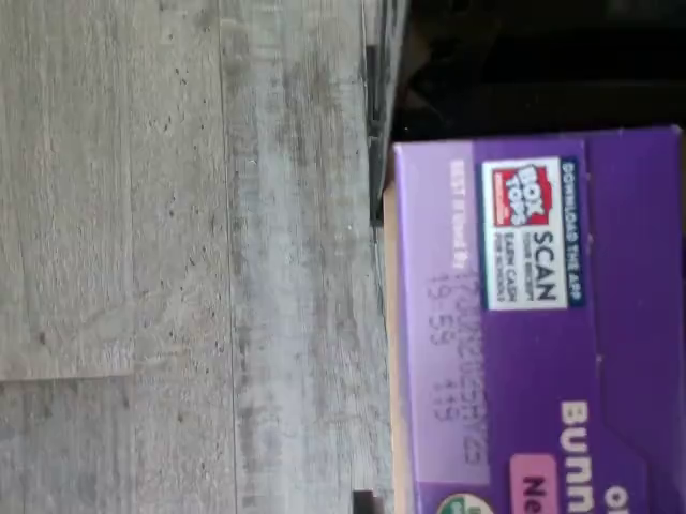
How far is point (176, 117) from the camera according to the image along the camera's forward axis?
38.7 centimetres

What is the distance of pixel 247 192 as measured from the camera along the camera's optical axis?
1.262ft

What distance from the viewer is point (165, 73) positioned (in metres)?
0.389

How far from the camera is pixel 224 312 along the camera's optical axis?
0.380 meters

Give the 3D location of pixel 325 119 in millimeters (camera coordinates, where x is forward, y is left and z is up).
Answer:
(388, 16, 90)

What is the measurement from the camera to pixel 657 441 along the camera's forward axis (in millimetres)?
105

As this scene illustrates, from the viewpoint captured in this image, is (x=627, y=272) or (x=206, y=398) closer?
(x=627, y=272)

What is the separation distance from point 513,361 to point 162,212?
1.031 feet

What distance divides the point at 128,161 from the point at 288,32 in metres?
0.123

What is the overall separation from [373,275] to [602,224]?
27.8 centimetres

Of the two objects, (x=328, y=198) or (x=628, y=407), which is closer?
(x=628, y=407)

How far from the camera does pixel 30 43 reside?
39.0cm

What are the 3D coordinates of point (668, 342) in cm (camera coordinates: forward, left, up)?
(10.5, -5.1, -1.2)

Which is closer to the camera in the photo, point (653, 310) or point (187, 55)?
point (653, 310)

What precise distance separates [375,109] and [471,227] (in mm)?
260

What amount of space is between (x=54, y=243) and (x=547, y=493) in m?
0.349

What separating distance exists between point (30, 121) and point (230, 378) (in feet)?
0.637

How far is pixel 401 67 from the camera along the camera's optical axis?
148 mm

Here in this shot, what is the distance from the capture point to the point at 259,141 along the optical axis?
0.387m

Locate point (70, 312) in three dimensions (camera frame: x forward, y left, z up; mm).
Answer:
(379, 165, -25)

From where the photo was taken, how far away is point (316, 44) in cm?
39.1
